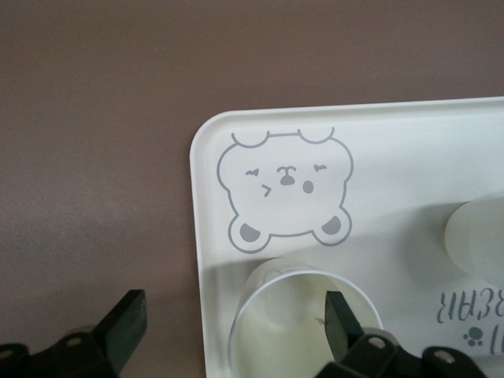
[INFO] the tray at 394,157 position wrt fingertips: 11.8 centimeters to the right; 8.2 centimeters up; 7.9 centimeters forward
